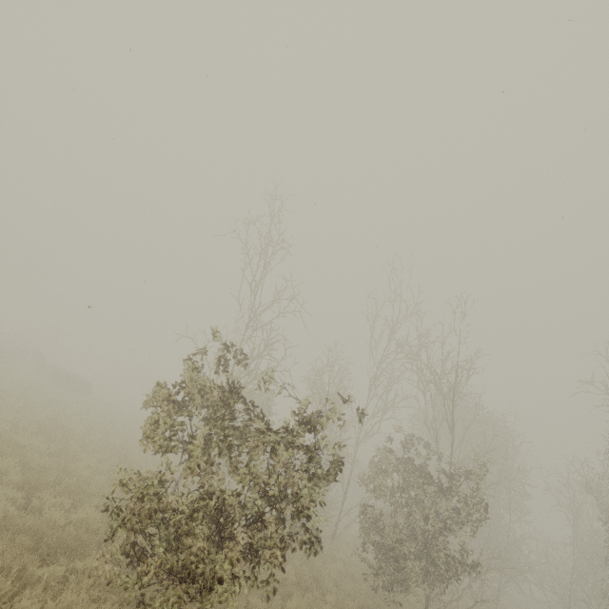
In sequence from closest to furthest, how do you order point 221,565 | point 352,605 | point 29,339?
point 221,565 → point 352,605 → point 29,339

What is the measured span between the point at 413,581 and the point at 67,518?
9.64 m

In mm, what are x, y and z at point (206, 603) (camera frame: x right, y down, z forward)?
(-1371, 4208, 4281)

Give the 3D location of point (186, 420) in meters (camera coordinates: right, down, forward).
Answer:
(-8.33, 8.13, 21.42)

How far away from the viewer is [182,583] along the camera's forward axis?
174 inches

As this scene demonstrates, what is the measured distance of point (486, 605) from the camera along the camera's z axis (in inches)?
658

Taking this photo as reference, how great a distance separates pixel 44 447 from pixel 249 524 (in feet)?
30.1

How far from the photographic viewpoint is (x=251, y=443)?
497 centimetres

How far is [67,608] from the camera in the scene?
4301mm

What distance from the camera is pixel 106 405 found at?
25859 millimetres

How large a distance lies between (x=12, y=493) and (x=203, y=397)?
540 centimetres

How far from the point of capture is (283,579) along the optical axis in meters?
9.02

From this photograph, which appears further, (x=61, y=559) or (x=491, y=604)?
(x=491, y=604)

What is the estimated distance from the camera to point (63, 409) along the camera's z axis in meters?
17.7

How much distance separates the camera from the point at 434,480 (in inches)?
445

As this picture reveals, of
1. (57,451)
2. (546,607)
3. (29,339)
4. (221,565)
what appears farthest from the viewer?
(29,339)

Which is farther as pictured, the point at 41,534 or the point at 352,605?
the point at 352,605

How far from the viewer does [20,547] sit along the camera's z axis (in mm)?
5020

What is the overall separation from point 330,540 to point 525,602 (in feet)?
71.2

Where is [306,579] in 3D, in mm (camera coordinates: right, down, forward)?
(71, 8241, 9109)

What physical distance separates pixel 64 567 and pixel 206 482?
2.98 metres

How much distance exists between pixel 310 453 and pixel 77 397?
26608 mm

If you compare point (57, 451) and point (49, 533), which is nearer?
point (49, 533)
